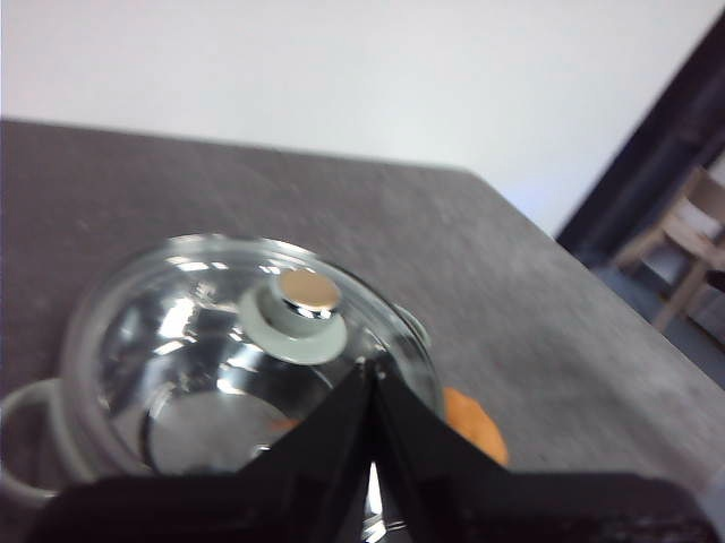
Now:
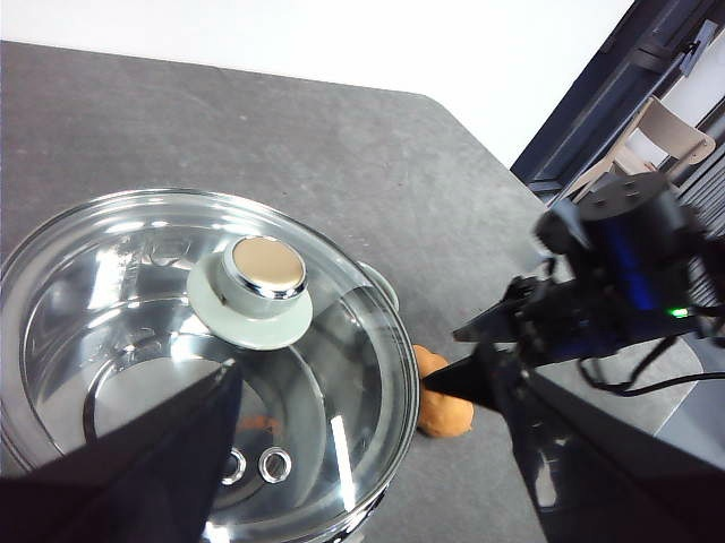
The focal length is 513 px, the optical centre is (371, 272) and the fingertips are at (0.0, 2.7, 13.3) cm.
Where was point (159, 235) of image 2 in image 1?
[214, 277]
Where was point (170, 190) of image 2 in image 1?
[227, 237]
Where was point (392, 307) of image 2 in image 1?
[423, 342]
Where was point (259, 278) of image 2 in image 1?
[300, 300]
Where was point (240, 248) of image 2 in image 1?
[285, 276]
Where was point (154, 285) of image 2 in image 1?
[207, 324]
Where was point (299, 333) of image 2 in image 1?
[334, 351]
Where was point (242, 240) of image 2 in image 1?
[287, 270]
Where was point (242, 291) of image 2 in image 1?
[286, 312]
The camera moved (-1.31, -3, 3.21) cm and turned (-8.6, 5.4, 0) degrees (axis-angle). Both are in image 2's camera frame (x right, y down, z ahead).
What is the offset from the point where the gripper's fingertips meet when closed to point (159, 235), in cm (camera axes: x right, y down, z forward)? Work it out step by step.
In image 1: (214, 277)
Lens distortion: small
Without the rotation = (214, 277) rotated by (8.6, -5.4, 0) degrees = (157, 198)
Parallax in y = 198 - 235 = -37 px
Pixels from centre = 198 - 272 = -74 px
Depth = (focal length · move down - pixels from centre · move ahead) / parallax = (513 · (-3) - (-74) · 3.21) / (-37) = (-1539 - (-237.54)) / (-37) = -1301.46 / (-37) = 35.2 cm
Right of the camera = (x - centre x) · depth / focal length = (159 - 371) · 35.2 / 513 = -14.5 cm
Down from the camera = (y - centre y) · depth / focal length = (235 - 272) · 35.2 / 513 = -2.5 cm
From the fingertips = (right, down, depth) - fingertips = (-14.5, -2.5, 35.2) - (0.0, 2.7, 13.3) = (-14.5, -5.2, 21.9) cm
Between the fingers? no
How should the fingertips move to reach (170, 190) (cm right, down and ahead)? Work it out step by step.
In image 1: (227, 237)
Lens distortion: small
Without the rotation = (227, 237) rotated by (8.6, -5.4, 0) degrees = (169, 156)
Parallax in y = 156 - 190 = -34 px
Pixels from centre = 156 - 272 = -116 px
Depth = (focal length · move down - pixels from centre · move ahead) / parallax = (513 · (-3) - (-116) · 3.21) / (-34) = (-1539 - (-372.36)) / (-34) = -1166.64 / (-34) = 34.3 cm
Right of the camera = (x - centre x) · depth / focal length = (170 - 371) · 34.3 / 513 = -13.4 cm
Down from the camera = (y - centre y) · depth / focal length = (190 - 272) · 34.3 / 513 = -5.5 cm
From the fingertips = (right, down, depth) - fingertips = (-13.4, -5.5, 34.3) - (0.0, 2.7, 13.3) = (-13.4, -8.2, 21.0) cm
Between the fingers? no
